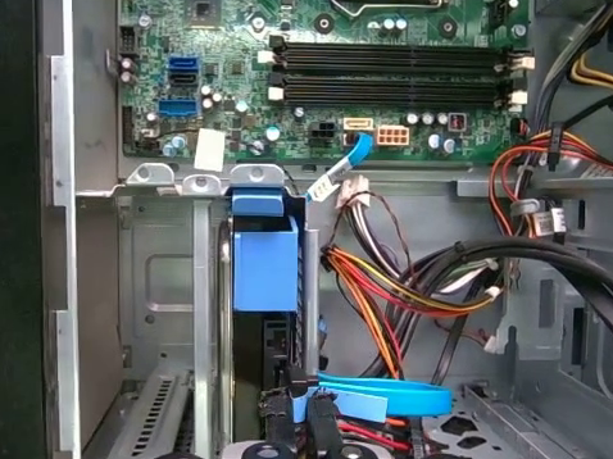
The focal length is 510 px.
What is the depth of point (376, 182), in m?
0.318
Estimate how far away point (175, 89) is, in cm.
30.1
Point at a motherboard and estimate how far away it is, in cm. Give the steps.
Pixel: (294, 31)
Opposite edges: (121, 35), (526, 35)
Size in pixels = 526 - 121 = 405 px
Physical size ~ 24.3 cm
Depth = focal length * physical size / size in pixels = 510 * 24.3 / 405 = 30.6 cm
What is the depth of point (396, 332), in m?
0.267
